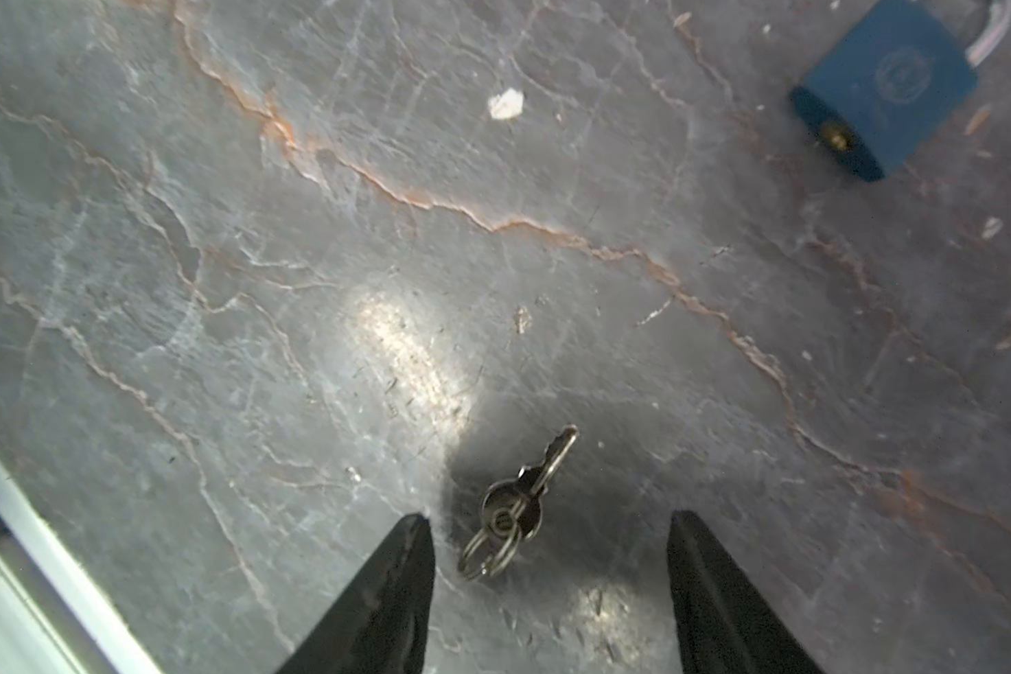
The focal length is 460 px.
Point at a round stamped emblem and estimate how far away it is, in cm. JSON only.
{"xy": [900, 77], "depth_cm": 8.8}
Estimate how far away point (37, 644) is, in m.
0.119
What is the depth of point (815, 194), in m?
0.100
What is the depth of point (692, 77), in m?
0.102
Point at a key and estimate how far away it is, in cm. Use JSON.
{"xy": [519, 506], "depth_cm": 10.7}
